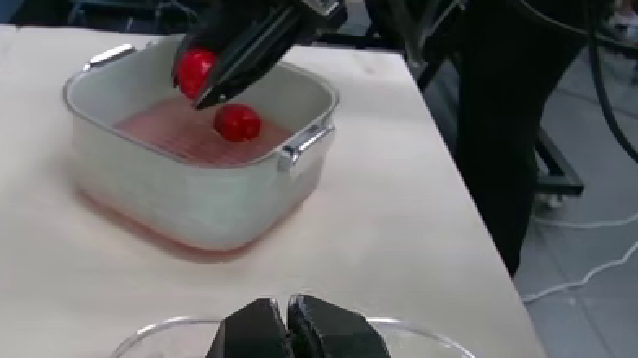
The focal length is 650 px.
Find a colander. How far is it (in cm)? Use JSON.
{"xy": [163, 127], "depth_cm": 46.7}
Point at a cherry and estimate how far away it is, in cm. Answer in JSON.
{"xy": [197, 67], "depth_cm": 34.9}
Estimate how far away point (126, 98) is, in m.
0.467
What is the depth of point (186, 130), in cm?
46.5
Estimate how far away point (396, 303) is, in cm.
38.6
